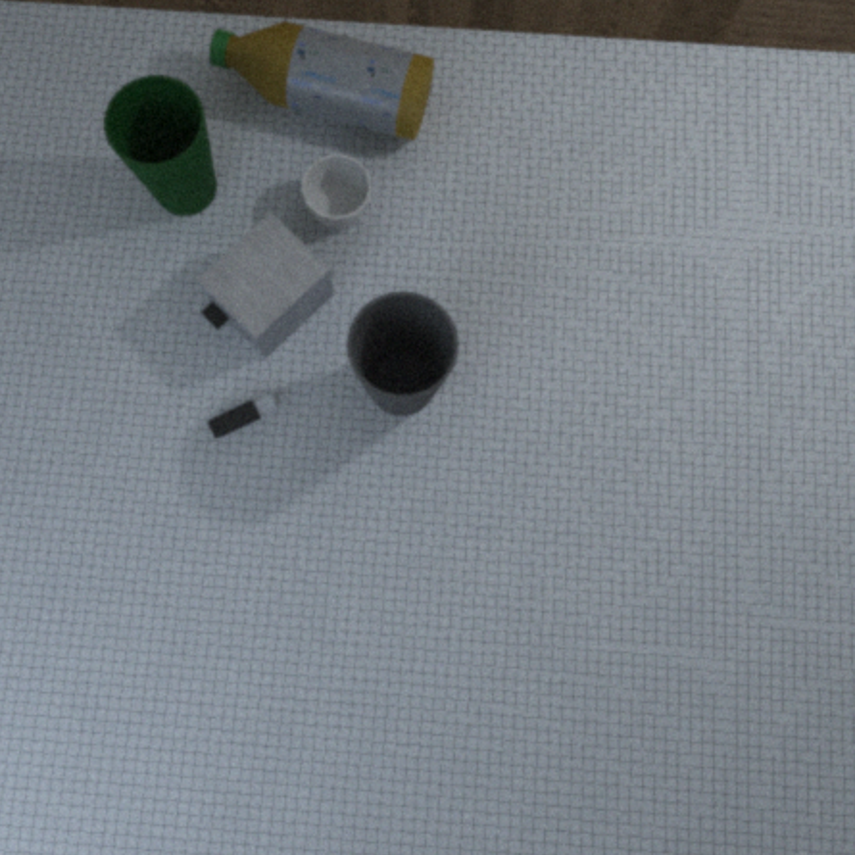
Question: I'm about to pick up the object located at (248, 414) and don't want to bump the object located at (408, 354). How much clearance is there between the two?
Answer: Approximately 7.3 cm.

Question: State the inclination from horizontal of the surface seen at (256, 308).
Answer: Approximately 0°.

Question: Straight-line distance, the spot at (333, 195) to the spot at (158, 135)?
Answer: Approximately 14.8 cm.

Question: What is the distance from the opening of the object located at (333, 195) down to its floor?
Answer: Approximately 3.2 cm.

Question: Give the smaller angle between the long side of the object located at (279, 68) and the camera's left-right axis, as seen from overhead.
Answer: Approximately 15°.

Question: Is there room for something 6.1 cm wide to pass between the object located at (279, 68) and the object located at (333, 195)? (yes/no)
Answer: No.

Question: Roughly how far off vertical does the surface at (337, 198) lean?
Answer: Approximately 90°.

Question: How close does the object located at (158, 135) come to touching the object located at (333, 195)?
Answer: Approximately 7.3 cm.

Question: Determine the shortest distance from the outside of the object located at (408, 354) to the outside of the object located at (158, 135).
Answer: Approximately 17.2 cm.

